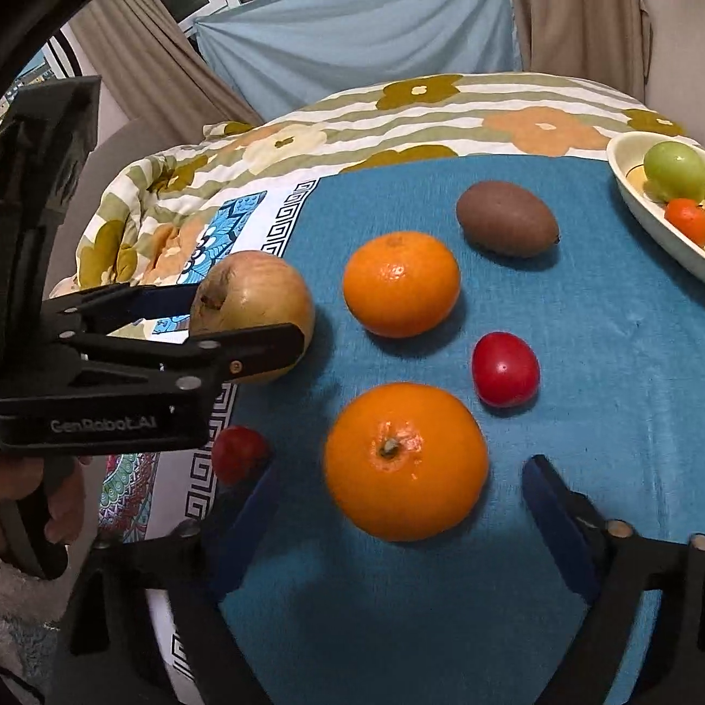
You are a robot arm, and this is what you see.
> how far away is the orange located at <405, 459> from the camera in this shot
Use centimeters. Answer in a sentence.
In camera coordinates, the orange located at <405, 459> has a depth of 10.1 cm.
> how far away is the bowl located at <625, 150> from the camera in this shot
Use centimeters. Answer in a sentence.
In camera coordinates, the bowl located at <625, 150> has a depth of 18.2 cm.
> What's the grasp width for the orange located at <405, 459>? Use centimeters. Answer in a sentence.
The width of the orange located at <405, 459> is 5.7 cm.
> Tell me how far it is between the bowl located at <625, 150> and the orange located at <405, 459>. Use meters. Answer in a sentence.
The bowl located at <625, 150> and the orange located at <405, 459> sit about 0.290 m from each other.
